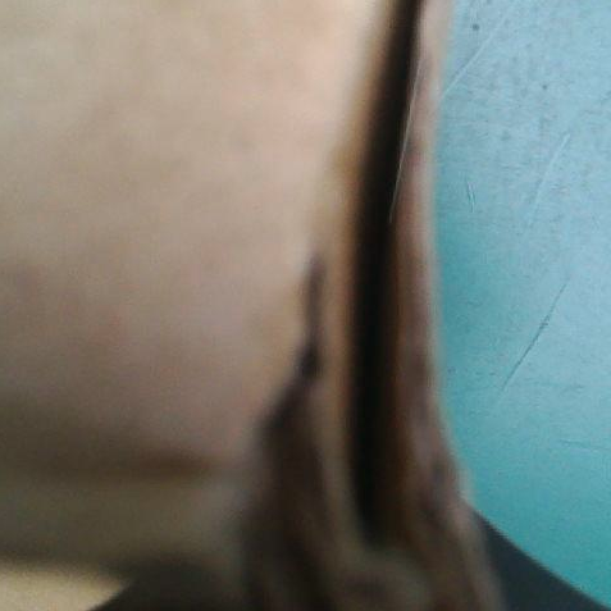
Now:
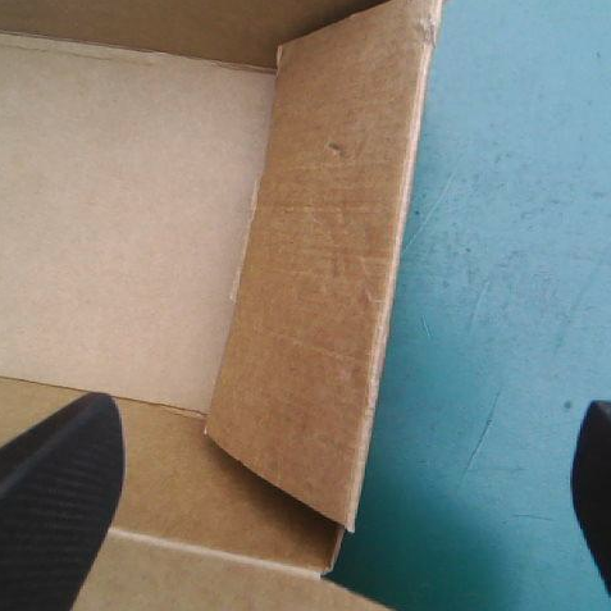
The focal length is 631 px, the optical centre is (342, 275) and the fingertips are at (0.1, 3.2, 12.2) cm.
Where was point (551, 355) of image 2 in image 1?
out of view
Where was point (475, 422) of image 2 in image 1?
[526, 324]
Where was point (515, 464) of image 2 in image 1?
[572, 380]
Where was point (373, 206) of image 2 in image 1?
out of view
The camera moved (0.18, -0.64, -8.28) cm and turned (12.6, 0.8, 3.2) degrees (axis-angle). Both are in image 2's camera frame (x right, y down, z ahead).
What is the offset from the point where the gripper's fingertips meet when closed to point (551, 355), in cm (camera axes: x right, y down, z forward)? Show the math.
In image 1: out of view, so can't triangulate
Depth by eye ~ 30.1 cm
Right of the camera = (x - centre x) * depth / focal length = (551 - 342) * 30.1 / 631 = 10.0 cm
Down from the camera = (y - centre y) * depth / focal length = (355 - 275) * 30.1 / 631 = 3.8 cm
Offset = (right, down, depth) - fingertips = (10.0, 3.8, 30.1) - (0.1, 3.2, 12.2) = (9.9, 0.6, 17.9) cm
Would the fingertips close on that exact spot? no
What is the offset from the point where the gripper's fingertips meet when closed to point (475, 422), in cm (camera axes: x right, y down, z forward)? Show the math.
In image 1: (526, 324)
Lens distortion: small
With the camera's turn undone = (526, 324) rotated by (-12.6, -0.8, -3.2) degrees = (530, 457)
Shift in x = 530 - 475 = 55 px
Pixels from centre = 530 - 342 = 188 px
Depth = (focal length * move right - pixels from centre * move ahead) / shift = (631 * 0.18 - 188 * (-8.28)) / 55 = (113.58 - (-1556.64)) / 55 = 1670.22 / 55 = 30.4 cm
Right of the camera = (x - centre x) * depth / focal length = (475 - 342) * 30.4 / 631 = 6.4 cm
Down from the camera = (y - centre y) * depth / focal length = (422 - 275) * 30.4 / 631 = 7.1 cm
Offset = (right, down, depth) - fingertips = (6.4, 7.1, 30.4) - (0.1, 3.2, 12.2) = (6.3, 3.9, 18.2) cm
Would the fingertips close on that exact spot? no
